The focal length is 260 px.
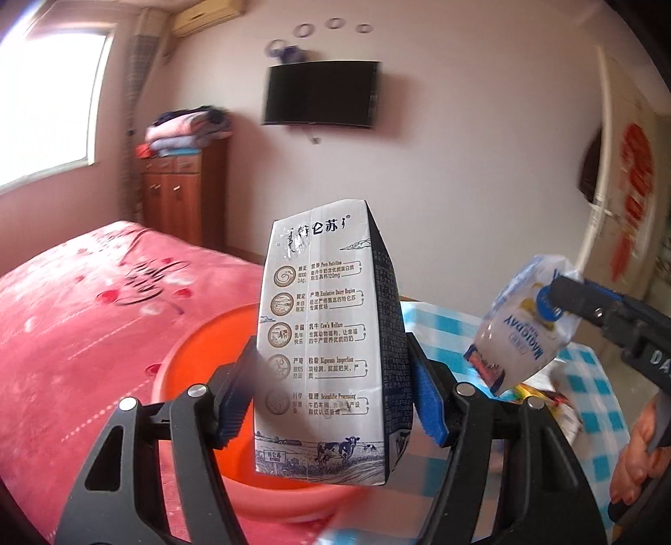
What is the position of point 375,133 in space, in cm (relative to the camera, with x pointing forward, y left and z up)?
(131.1, -25.4, 80.4)

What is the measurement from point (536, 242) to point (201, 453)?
67.42 inches

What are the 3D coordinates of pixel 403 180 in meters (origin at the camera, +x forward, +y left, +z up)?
(1.369, -0.409, 0.534)

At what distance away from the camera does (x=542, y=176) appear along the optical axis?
1020 mm

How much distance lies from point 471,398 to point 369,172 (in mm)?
1504

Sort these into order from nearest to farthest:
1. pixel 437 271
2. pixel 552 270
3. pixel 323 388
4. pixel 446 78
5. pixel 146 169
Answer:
pixel 323 388, pixel 552 270, pixel 446 78, pixel 437 271, pixel 146 169

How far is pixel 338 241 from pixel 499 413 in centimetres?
10.5

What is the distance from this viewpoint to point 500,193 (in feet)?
3.865

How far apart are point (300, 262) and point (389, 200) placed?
1.427 m

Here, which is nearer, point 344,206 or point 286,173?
point 344,206

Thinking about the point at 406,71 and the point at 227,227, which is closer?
the point at 406,71

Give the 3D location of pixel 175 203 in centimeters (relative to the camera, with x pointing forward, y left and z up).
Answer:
(167.4, 120.2, 54.2)

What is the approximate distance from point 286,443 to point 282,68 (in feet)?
5.919

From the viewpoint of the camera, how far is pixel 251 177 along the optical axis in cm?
171.2

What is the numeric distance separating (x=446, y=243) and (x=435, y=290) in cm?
31.8

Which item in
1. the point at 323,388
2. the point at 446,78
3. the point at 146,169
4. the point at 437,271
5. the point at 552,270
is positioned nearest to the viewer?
the point at 323,388

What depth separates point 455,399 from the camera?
0.074 meters

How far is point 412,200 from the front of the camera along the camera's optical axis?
139.7cm

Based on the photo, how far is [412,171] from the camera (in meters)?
1.329

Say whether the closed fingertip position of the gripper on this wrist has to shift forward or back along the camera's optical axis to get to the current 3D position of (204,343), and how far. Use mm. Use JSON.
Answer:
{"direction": "forward", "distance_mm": 99}

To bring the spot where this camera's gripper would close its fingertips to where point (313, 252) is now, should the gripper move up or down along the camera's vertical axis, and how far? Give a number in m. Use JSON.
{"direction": "up", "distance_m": 0.046}

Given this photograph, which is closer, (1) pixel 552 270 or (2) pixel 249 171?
(1) pixel 552 270

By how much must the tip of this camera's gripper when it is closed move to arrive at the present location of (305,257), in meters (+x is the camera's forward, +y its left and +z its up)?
(0.001, 0.013, 0.043)

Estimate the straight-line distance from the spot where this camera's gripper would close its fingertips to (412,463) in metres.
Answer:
0.246

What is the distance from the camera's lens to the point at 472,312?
150.8 centimetres

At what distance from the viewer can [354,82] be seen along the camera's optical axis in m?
1.138

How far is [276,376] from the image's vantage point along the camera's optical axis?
0.107 metres
